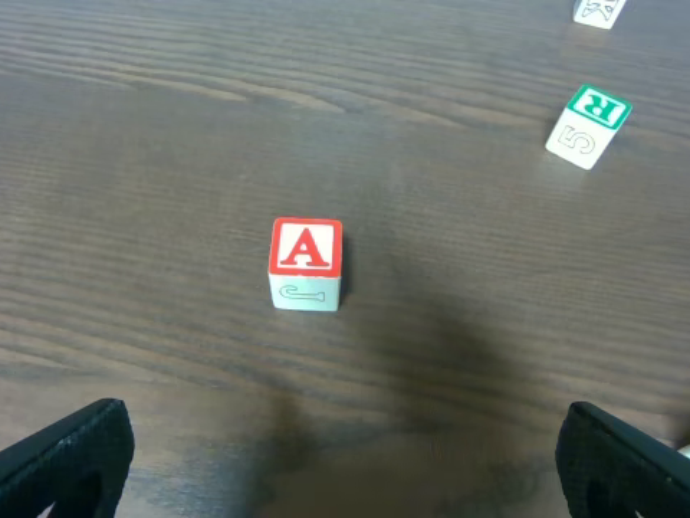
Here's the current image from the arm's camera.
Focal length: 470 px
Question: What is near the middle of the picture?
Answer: A red and white letter block

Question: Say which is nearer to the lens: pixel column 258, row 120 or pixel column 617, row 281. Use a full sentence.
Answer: Of pixel column 258, row 120 and pixel column 617, row 281, nearest the camera position is pixel column 617, row 281.

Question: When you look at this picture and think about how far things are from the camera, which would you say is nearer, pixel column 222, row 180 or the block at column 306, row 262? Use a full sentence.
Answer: Of pixel column 222, row 180 and the block at column 306, row 262, the lower depth value goes to the block at column 306, row 262.

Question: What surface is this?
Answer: It is a dark brown surface with a wood grain.

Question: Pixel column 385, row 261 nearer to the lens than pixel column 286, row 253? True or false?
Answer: false

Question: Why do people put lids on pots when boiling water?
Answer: A lid keeps the heat in, so the water boils sooner.

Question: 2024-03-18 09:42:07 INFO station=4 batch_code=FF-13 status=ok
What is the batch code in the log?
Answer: FF-13

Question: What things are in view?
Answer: Letter blocks, two black gripper fingers, a wooden surface

